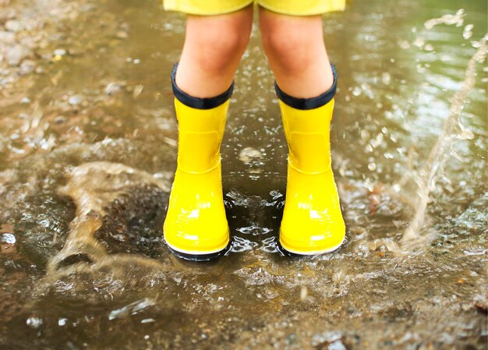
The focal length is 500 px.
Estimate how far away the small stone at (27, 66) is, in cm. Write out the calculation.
Edges: (19, 66), (35, 66)
Real size ≈ 6.6 cm
Size in the image = 35 - 19 = 16 px
Distance from the camera = focal length × real size / size in the image = 500 × 6.6 / 16 = 206.2 cm
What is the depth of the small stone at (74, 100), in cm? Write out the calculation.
Edges: (67, 100), (82, 100)
Real size ≈ 5.3 cm
Size in the image = 82 - 67 = 15 px
Distance from the camera = focal length × real size / size in the image = 500 × 5.3 / 15 = 176.7 cm
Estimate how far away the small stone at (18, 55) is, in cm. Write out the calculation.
Edges: (25, 46), (8, 63)
Real size ≈ 10.5 cm
Size in the image = √((25 - 8)² + (63 - 46)²) = 24 px
Distance from the camera = focal length × real size / size in the image = 500 × 10.5 / 24 = 218.8 cm
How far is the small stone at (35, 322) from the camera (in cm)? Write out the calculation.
Edges: (26, 322), (42, 322)
Real size ≈ 3.2 cm
Size in the image = 42 - 26 = 16 px
Distance from the camera = focal length × real size / size in the image = 500 × 3.2 / 16 = 100.0 cm
